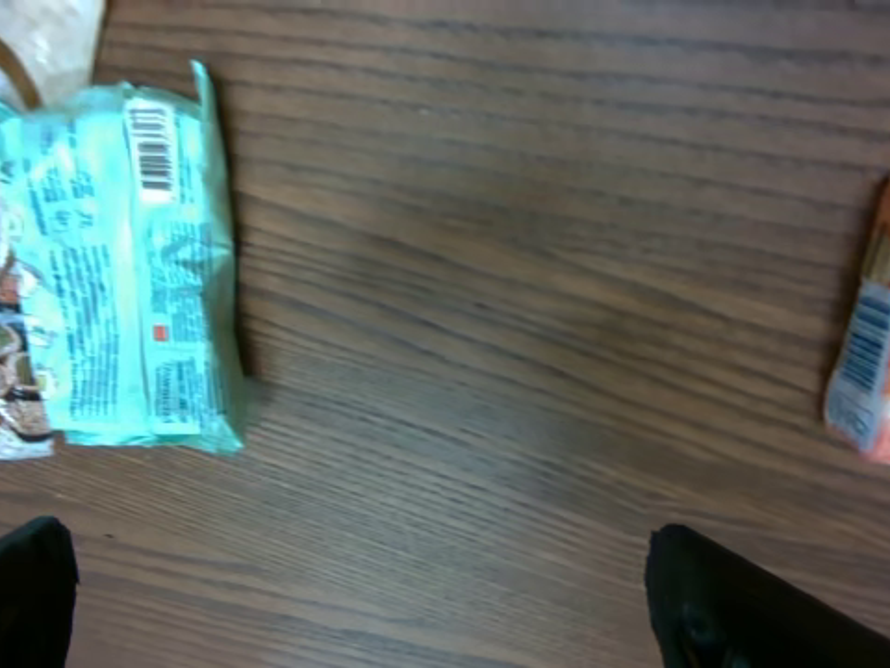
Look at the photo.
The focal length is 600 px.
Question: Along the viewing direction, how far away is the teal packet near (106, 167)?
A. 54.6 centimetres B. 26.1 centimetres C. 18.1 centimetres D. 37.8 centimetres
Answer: C.

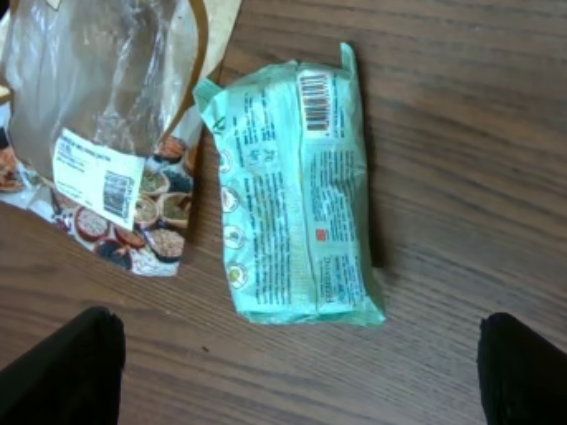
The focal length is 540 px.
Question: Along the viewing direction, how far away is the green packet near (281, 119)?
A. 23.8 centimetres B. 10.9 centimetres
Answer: A.

